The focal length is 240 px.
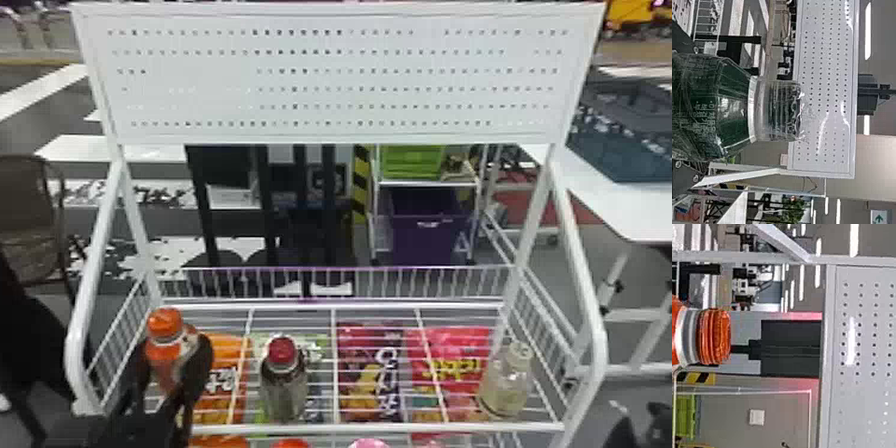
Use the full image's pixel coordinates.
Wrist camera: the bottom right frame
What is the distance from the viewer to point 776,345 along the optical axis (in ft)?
4.500

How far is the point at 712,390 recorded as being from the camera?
6.739ft

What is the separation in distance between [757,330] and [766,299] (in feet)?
24.160

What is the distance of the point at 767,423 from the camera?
2.050 metres

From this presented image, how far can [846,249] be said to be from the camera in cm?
459.3

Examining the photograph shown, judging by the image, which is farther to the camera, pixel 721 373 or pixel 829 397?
pixel 721 373

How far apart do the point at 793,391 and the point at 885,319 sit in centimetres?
158.5

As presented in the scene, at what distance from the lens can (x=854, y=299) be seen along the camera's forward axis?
414mm

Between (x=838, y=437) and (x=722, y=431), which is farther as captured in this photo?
(x=722, y=431)

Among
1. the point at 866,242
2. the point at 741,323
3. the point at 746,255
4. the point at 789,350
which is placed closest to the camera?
the point at 746,255

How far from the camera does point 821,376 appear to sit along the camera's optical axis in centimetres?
41.0

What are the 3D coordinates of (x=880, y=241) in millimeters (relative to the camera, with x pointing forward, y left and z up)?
(3381, -1243, 1239)

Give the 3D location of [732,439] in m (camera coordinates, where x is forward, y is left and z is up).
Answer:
(2.033, 0.443, -0.897)

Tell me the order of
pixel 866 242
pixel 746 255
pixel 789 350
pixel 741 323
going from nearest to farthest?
pixel 746 255 → pixel 789 350 → pixel 741 323 → pixel 866 242

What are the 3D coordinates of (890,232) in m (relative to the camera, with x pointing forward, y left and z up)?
(3.144, -1.270, 1.253)

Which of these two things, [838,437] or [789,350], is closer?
[838,437]

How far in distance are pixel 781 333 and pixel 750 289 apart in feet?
26.105

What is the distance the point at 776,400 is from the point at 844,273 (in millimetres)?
1781

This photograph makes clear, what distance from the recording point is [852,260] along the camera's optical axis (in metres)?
0.409

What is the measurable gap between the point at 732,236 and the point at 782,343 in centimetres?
624.1

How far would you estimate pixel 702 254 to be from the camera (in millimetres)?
379

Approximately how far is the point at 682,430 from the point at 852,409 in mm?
1602

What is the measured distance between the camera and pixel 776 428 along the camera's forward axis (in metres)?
2.050
